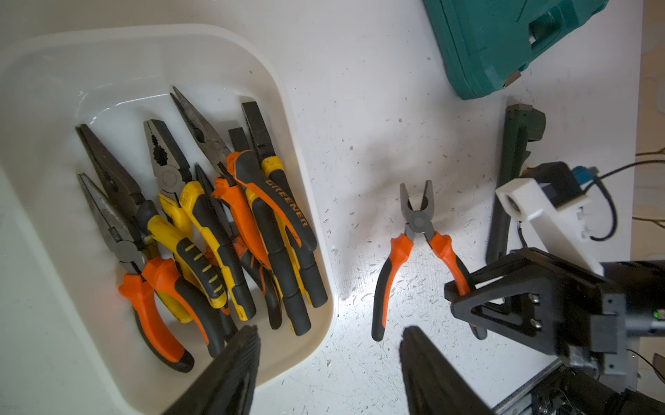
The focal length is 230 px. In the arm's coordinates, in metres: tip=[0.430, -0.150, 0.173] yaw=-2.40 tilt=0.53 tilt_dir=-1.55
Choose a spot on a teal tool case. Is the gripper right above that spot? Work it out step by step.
Teal tool case: at (503, 42)
Spot straight below the gripper: (286, 261)
Gap right in the picture ≈ 0.232 m
Gap up in the picture ≈ 0.198 m
Picture right, in the arm's axes = (cos(yaw), sin(yaw)) = (cos(-2.40), sin(-2.40)) = (-0.737, -0.675)
Picture up, in the arm's axes = (-sin(yaw), cos(yaw)) = (0.675, -0.737)
Move = gap right * picture right + gap up * picture up = 0.232 * (-0.737, -0.675) + 0.198 * (0.675, -0.737) = (-0.037, -0.303) m
New position = tip + move = (0.430, -0.150) + (-0.037, -0.303) = (0.393, -0.453) m
Distance to move = sqrt((-0.037)^2 + (-0.303)^2) = 0.305 m
Lined up (within 0.02 m)? 0.305 >= 0.02, so no
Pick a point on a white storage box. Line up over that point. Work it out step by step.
White storage box: at (108, 53)
Spot straight below the gripper: (286, 261)
Gap right in the picture ≈ -0.106 m
Gap up in the picture ≈ 0.135 m
Picture right, in the arm's axes = (cos(yaw), sin(yaw)) = (cos(-2.40), sin(-2.40)) = (-0.737, -0.675)
Picture up, in the arm's axes = (-sin(yaw), cos(yaw)) = (0.675, -0.737)
Move = gap right * picture right + gap up * picture up = -0.106 * (-0.737, -0.675) + 0.135 * (0.675, -0.737) = (0.169, -0.028) m
New position = tip + move = (0.430, -0.150) + (0.169, -0.028) = (0.599, -0.178) m
Distance to move = sqrt(0.169^2 + (-0.028)^2) = 0.171 m
Lined up before the move (within 0.02 m)? 0.171 >= 0.02, so no
